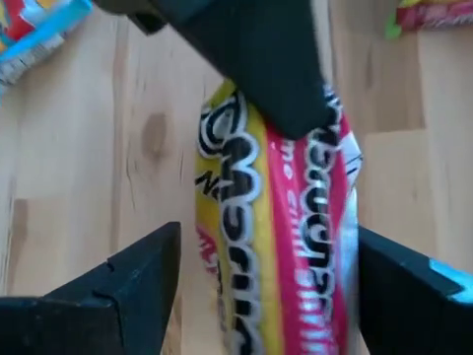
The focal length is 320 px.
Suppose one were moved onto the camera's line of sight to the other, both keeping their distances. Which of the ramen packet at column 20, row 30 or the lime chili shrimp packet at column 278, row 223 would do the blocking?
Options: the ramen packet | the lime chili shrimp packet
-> the lime chili shrimp packet
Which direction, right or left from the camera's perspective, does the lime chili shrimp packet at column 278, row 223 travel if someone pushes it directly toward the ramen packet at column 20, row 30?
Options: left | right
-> left
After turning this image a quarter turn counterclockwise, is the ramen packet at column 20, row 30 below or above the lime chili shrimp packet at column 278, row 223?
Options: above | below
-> below
